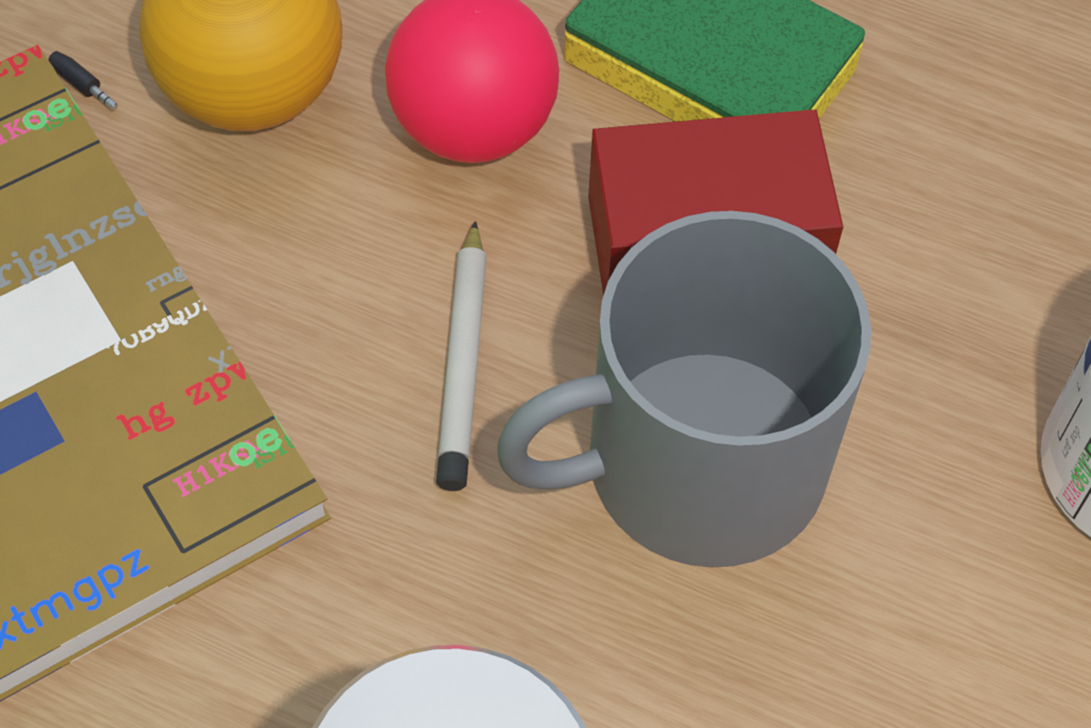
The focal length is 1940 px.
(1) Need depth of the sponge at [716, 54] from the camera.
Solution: Estimated at 75.7 centimetres.
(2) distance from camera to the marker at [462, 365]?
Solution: Looks like 70.4 centimetres.
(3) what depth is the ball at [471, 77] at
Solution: The ball at [471, 77] sits about 70.8 centimetres away.
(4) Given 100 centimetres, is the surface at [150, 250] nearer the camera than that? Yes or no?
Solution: yes
